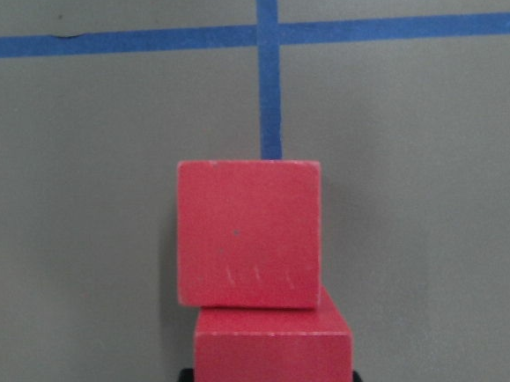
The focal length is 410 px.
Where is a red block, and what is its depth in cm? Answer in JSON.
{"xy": [271, 347], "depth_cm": 12.4}
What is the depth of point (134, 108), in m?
0.194
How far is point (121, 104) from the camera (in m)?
0.195
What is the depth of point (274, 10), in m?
0.191
